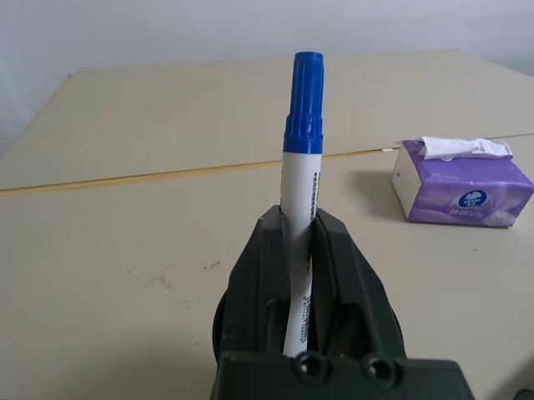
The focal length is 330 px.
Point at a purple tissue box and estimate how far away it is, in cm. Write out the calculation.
Position in the image: (485, 192)
Edge pixels: (456, 223), (467, 158)
Size in pixels = sqrt((467 - 456)^2 + (223 - 158)^2) = 66 px
Real size ≈ 7.5 cm
Distance = focal length * real size / size in pixels = 330 * 7.5 / 66 = 37.5 cm
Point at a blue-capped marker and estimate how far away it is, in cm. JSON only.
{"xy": [303, 137], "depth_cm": 11.5}
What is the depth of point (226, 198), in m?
0.419
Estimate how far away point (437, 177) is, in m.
0.348
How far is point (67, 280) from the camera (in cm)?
31.7
